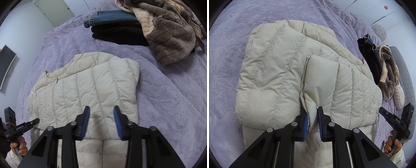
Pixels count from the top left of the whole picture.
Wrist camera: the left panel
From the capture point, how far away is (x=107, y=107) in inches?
5.95

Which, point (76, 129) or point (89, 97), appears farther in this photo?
point (89, 97)

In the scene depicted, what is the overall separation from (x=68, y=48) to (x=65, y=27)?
453 millimetres

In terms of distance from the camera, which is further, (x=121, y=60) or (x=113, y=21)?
(x=113, y=21)

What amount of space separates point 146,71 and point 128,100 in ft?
0.29

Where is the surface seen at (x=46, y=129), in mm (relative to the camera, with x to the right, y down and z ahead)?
(-57, 44, 60)

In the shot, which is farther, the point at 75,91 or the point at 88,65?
the point at 88,65

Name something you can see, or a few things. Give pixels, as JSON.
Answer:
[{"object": "dark monitor", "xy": [6, 62]}, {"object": "brown striped fleece", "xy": [171, 33]}]

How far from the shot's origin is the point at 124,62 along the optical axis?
0.16 meters

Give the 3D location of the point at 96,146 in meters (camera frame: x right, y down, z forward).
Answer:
(-0.011, 0.114, 0.127)

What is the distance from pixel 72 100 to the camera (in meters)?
0.16

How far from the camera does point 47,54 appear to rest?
1.652 ft

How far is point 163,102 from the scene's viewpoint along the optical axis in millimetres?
132

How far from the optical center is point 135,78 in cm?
14.6

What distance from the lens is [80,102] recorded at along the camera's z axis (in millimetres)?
159

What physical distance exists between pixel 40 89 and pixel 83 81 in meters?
0.24

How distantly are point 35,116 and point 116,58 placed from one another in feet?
1.15

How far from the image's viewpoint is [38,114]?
0.20 metres
